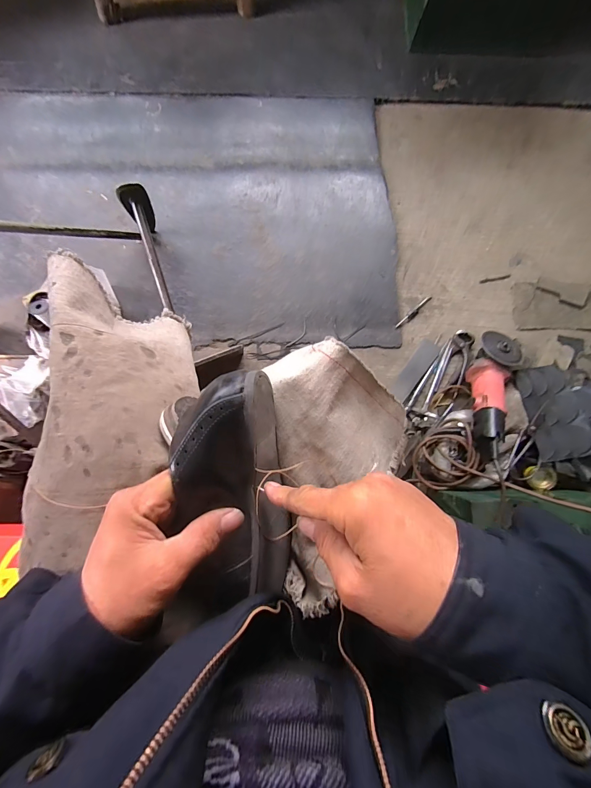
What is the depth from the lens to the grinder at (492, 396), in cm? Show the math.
Edge pixels: (509, 337), (481, 457)
Real span parallel to the image plane ≈ 25.8 cm
Span in the image = √((509 − 481)² + (457 − 337)²) = 123 px
Focal length ≈ 340 px
Depth = focal length × real span / span in the image = 340 × 25.8 / 123 = 71.3 cm
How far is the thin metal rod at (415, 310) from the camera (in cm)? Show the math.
Edge pixels: (397, 329), (430, 296)
Real span parallel to the image plane ≈ 11.0 cm
Span in the image = √((430 − 397)² + (329 − 296)²) = 47 px
Depth = focal length × real span / span in the image = 340 × 11.0 / 47 = 79.6 cm
